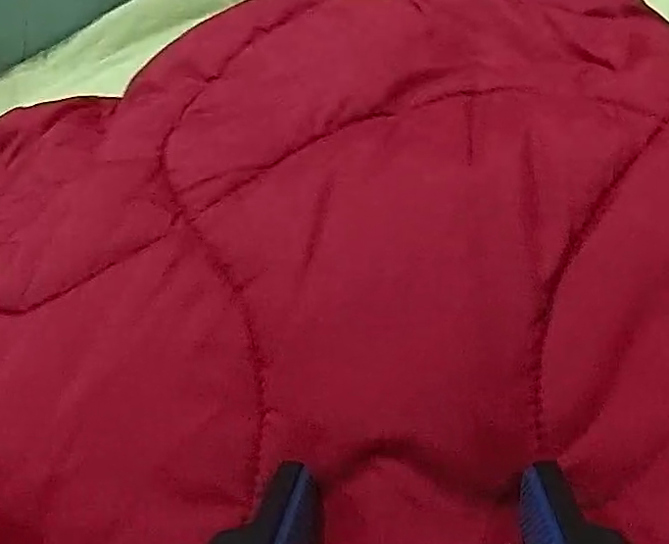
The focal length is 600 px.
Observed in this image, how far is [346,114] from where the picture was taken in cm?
18.8

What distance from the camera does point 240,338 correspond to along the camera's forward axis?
14.2 cm

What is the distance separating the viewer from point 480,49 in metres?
0.201

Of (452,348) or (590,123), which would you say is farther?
(590,123)

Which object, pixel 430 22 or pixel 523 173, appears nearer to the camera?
pixel 523 173

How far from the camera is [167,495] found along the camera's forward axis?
0.419 feet

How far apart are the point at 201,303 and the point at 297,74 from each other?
0.104 metres

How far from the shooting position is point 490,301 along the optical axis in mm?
127

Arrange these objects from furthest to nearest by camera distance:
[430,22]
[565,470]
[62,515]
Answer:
1. [430,22]
2. [62,515]
3. [565,470]

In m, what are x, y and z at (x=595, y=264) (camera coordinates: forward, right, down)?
(0.125, 0.057, -0.002)

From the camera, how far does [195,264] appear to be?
161mm

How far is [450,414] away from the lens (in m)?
0.118

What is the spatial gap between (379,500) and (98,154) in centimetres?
19.6

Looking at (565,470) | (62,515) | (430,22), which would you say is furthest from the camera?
(430,22)

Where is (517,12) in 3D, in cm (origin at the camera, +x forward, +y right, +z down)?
(22.0, 7.0, -10.5)

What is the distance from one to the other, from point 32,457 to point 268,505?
0.268 ft

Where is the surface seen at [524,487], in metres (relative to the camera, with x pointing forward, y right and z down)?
(0.103, 0.035, 0.040)

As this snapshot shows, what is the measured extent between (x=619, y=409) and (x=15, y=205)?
0.250 metres

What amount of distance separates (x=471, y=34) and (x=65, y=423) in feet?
0.611

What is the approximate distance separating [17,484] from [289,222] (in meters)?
0.103

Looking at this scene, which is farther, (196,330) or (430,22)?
(430,22)

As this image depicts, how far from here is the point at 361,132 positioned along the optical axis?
178 mm

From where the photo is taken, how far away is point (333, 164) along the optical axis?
0.556 ft
